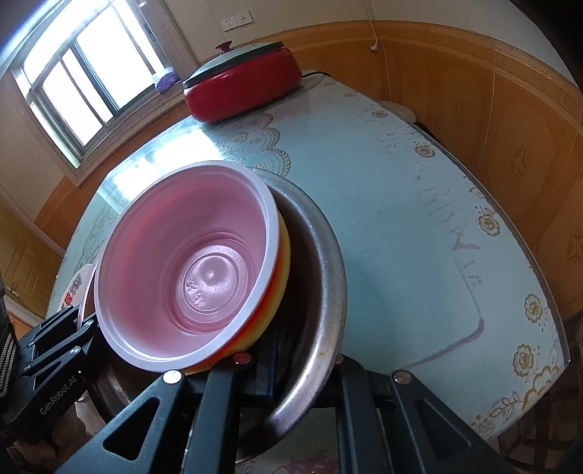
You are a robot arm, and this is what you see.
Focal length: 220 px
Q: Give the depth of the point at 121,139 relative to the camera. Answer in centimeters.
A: I'd estimate 110.4 centimeters.
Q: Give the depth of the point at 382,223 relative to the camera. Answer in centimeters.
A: I'd estimate 18.9 centimeters.
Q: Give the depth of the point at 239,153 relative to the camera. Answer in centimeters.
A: I'd estimate 34.0 centimeters.
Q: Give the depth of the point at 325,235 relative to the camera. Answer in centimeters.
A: I'd estimate 9.6 centimeters.
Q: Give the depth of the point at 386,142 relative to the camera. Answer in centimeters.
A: I'd estimate 25.1 centimeters.
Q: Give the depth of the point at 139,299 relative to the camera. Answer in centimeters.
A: I'd estimate 12.5 centimeters.
